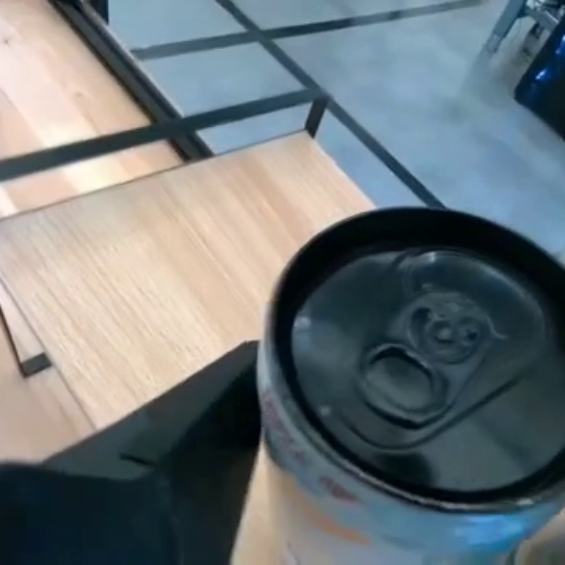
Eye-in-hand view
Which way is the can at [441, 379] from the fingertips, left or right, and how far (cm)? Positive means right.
0.3
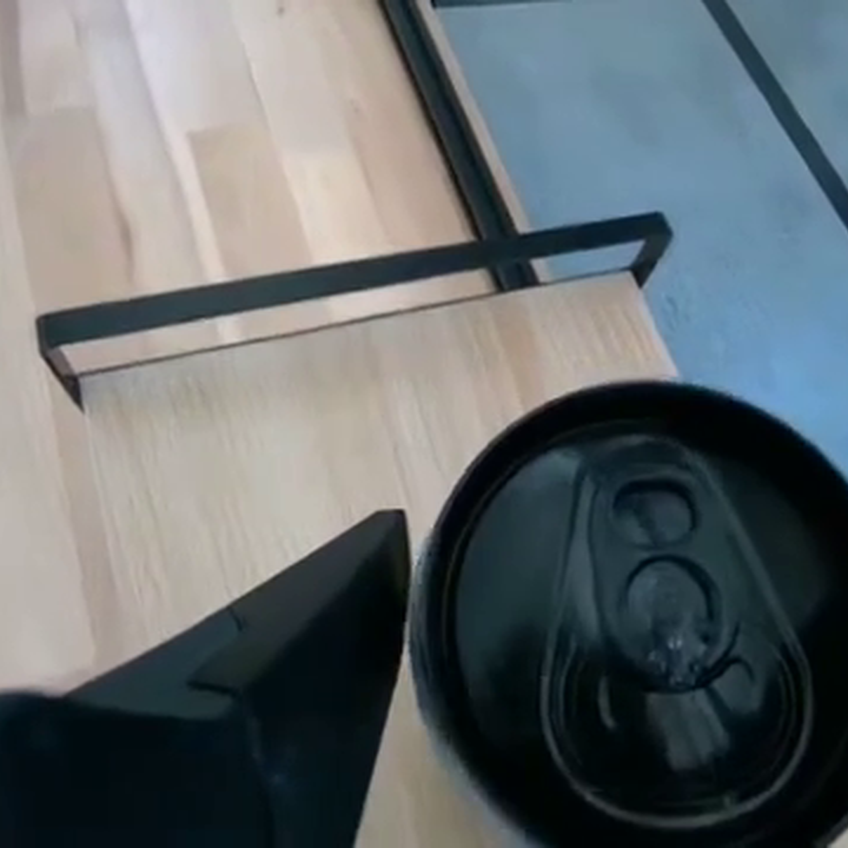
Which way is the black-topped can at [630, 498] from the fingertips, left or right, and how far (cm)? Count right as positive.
0.1
